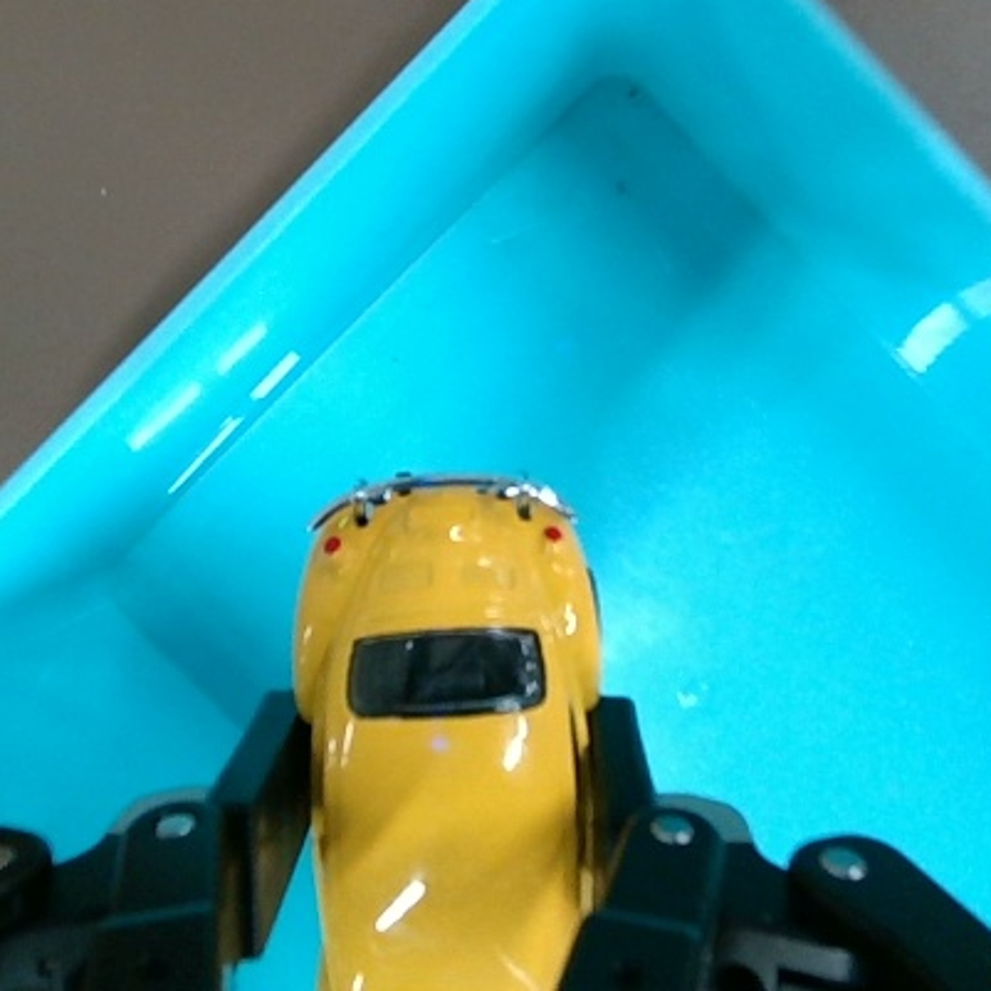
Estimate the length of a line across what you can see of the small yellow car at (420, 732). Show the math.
Actual size ≈ 3.9 cm
Endpoints: (312, 732), (586, 732)
Size in the image = 586 - 312 = 274 px
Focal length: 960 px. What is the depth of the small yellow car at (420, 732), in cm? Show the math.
Distance from the camera = focal length * actual size / size in the image = 960 * 3.9 / 274 = 13.7 cm
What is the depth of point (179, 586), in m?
0.293
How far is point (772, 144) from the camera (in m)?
0.235
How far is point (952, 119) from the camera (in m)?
0.268
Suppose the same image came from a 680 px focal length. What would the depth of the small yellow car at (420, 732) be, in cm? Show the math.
Distance from the camera = focal length * actual size / size in the image = 680 * 3.9 / 274 = 9.7 cm
